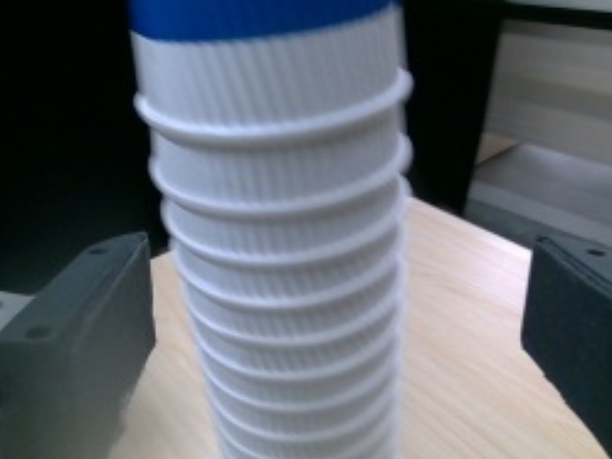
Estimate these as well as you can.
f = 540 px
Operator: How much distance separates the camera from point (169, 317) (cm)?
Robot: 52.6
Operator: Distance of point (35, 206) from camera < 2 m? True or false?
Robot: True.
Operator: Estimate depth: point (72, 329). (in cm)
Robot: 6.8
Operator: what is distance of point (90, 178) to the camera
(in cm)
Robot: 90.8
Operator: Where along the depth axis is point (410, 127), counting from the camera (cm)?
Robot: 137.5
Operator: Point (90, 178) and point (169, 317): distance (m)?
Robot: 0.481
